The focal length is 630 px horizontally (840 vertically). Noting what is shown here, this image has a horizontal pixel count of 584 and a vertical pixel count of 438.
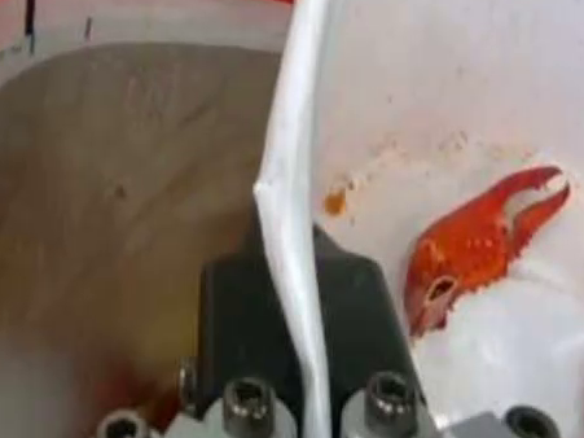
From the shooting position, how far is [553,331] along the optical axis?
20.7 centimetres

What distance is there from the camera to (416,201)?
8.30 inches

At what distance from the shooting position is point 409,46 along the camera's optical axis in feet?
0.618

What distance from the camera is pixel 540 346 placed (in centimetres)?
20.4

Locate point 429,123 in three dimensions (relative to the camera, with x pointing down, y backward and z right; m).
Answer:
(-0.023, -0.208, 0.043)

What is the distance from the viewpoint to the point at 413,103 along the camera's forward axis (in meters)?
0.201

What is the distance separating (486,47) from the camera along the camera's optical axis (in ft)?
0.663

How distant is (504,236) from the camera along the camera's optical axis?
214mm

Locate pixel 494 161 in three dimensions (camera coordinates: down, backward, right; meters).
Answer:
(-0.015, -0.223, 0.067)

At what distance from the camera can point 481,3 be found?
0.632ft

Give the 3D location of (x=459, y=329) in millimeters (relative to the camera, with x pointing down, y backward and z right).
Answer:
(26, -199, 50)

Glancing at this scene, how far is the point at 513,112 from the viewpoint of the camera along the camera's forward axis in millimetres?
216
